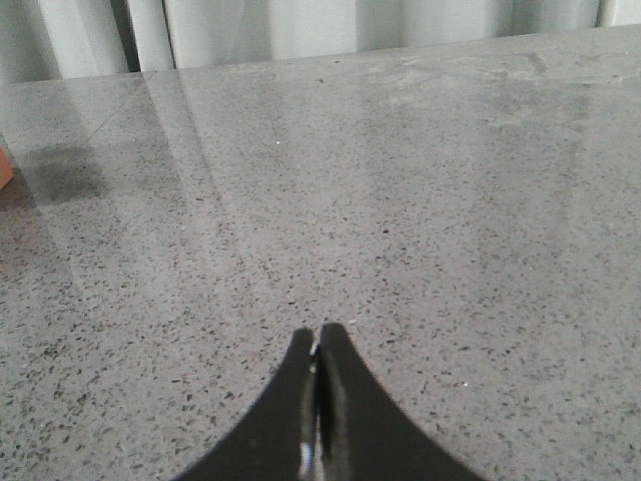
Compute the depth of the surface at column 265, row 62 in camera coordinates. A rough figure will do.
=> Roughly 0.62 meters from the viewpoint.
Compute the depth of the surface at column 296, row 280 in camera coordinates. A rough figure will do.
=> Roughly 0.24 meters from the viewpoint.
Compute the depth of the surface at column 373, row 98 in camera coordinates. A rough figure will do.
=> Roughly 0.46 meters from the viewpoint.
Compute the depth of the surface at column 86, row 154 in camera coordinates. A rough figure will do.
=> Roughly 0.41 meters from the viewpoint.
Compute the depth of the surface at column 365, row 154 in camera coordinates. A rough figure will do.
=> Roughly 0.36 meters from the viewpoint.
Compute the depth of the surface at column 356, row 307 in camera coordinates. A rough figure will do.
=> Roughly 0.22 meters from the viewpoint.
